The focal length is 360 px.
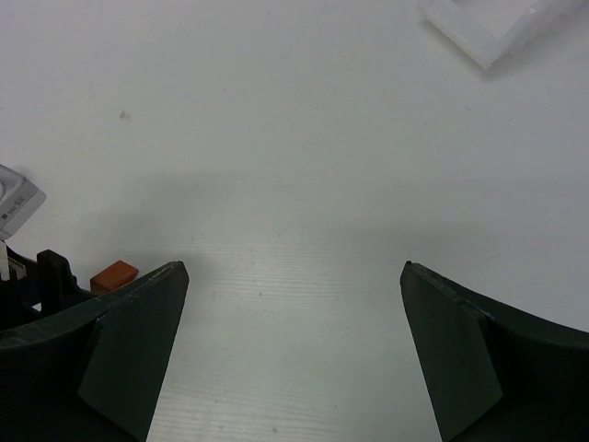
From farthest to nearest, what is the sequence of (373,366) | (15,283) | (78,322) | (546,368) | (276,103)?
(276,103) → (373,366) → (15,283) → (78,322) → (546,368)

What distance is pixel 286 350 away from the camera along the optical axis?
370mm

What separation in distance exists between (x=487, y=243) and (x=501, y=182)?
2.81 inches

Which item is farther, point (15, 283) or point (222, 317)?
point (222, 317)

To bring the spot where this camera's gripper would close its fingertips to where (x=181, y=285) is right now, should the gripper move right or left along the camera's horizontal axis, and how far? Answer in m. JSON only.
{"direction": "left", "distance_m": 0.044}

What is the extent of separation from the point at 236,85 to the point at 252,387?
363mm

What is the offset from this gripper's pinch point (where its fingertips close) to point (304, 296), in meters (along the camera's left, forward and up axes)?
(-0.014, 0.234, -0.060)

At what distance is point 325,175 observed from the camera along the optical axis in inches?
16.54

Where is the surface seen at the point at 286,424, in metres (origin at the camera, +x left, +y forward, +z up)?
(0.004, 0.350, -0.198)

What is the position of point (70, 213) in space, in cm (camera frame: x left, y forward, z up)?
(27.6, 44.8, 0.8)

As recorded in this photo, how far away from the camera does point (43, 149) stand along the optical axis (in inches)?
18.96

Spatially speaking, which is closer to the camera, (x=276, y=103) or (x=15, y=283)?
(x=15, y=283)

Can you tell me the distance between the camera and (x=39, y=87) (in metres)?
0.515

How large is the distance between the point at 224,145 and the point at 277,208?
0.108m

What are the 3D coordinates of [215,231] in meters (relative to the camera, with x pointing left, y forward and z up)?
(0.087, 0.417, -0.014)

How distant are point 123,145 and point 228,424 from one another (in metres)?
0.355

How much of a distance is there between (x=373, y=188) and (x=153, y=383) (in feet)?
1.098

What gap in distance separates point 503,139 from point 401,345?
256 mm

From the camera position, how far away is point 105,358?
88 mm

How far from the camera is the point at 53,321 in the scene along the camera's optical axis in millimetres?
85

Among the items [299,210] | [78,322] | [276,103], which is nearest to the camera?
[78,322]

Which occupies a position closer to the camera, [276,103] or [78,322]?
[78,322]

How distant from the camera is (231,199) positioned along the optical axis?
426 mm

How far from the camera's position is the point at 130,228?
0.432m

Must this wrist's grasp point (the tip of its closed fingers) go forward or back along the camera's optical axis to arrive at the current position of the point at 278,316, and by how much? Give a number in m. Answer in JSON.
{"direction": "forward", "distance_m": 0.231}

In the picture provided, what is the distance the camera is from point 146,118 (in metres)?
0.476

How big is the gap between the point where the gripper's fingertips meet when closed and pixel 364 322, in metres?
0.246
